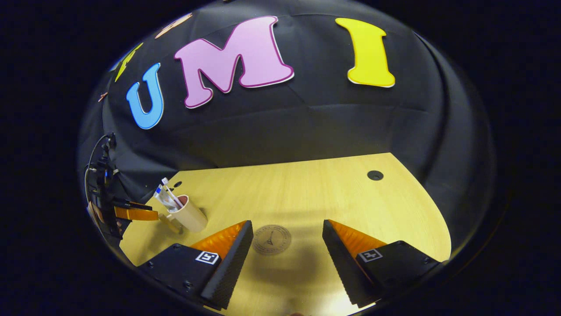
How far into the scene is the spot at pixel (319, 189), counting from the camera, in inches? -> Close to 14 in.
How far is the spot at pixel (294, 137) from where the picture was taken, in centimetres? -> Depth: 45 cm.
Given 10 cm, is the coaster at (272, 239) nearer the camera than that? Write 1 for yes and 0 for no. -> 0
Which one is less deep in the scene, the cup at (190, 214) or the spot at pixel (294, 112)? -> The cup at (190, 214) sits closer.
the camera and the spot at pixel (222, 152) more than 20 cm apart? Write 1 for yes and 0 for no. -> 1
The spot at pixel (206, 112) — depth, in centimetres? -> About 40 cm.
